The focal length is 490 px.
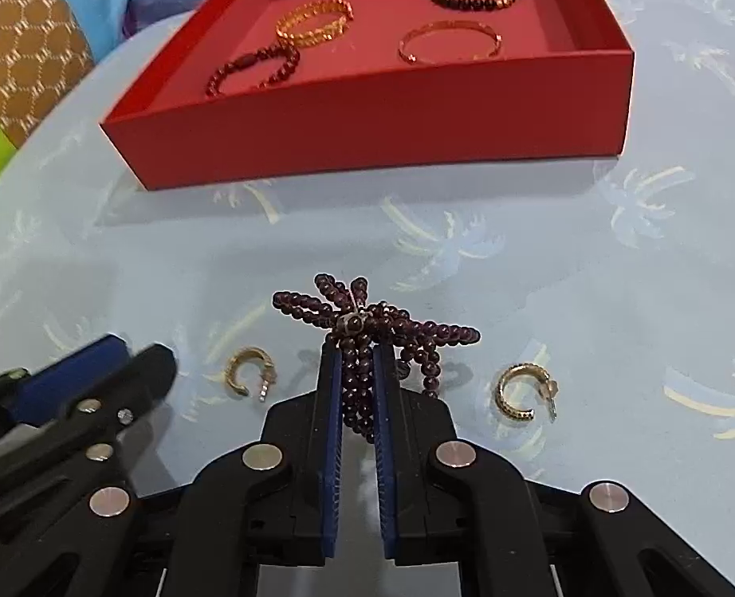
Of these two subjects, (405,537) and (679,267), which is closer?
(405,537)

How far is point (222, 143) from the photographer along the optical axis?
0.679 feet

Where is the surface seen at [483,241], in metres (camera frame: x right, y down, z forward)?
(0.042, -0.020, 0.176)

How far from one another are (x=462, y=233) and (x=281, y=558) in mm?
137

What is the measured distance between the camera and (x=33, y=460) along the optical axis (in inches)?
3.83

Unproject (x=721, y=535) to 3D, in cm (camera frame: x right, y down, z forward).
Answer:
(9.8, 7.0, 10.1)

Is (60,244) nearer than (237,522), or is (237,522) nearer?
(237,522)

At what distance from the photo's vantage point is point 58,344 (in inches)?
7.90

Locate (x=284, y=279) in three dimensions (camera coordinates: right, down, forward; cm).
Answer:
(-3.2, -0.7, 18.9)

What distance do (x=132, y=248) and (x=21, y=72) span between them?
288mm

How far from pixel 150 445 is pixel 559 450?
137 mm

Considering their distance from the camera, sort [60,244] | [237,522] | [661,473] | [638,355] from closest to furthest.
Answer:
[237,522] → [661,473] → [638,355] → [60,244]

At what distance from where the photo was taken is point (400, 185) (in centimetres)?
20.1

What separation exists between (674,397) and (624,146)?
0.111m

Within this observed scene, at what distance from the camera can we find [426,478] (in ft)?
0.262

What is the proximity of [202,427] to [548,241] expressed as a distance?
13.9 cm

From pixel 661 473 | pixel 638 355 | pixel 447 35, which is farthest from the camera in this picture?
pixel 447 35

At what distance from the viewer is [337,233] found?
0.196 metres

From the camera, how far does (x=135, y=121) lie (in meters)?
0.200

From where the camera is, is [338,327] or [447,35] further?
[447,35]

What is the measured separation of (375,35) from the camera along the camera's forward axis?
28.3 centimetres

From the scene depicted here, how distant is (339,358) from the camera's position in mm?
117

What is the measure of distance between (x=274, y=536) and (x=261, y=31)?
0.358 meters
